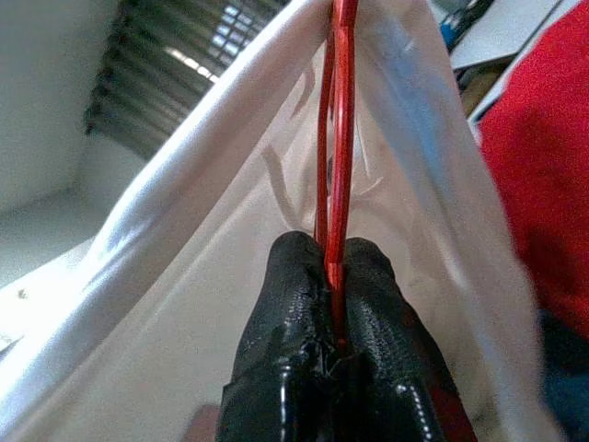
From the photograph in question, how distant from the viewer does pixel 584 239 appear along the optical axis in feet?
0.538

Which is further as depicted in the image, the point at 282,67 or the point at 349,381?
the point at 282,67

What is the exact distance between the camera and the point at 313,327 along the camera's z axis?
0.199 ft

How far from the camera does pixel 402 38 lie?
0.343ft

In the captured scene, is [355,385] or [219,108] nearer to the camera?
[355,385]

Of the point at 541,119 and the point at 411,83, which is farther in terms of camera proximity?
the point at 541,119

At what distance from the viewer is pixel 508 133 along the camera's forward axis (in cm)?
22.5

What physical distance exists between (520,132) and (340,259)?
191 millimetres

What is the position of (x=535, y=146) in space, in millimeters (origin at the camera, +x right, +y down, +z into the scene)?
(130, -39, 201)

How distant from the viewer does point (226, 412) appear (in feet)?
0.201

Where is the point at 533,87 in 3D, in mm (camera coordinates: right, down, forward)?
(138, -76, 215)

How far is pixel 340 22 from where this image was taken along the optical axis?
0.295 ft

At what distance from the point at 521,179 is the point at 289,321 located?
0.199 m

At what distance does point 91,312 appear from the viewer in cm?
8.6

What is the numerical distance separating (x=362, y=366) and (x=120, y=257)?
6.1cm

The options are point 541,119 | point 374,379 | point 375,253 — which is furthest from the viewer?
point 541,119

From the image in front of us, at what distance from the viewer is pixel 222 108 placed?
95 millimetres

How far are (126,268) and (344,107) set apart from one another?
0.064 meters

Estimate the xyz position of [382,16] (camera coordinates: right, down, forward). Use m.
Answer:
(0.024, -0.057, 0.103)

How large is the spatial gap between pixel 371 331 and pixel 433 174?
67 mm

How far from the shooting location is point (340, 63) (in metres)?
0.088

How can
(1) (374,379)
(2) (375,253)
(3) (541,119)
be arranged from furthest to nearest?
(3) (541,119) → (2) (375,253) → (1) (374,379)

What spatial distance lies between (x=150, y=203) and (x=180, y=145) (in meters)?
0.016
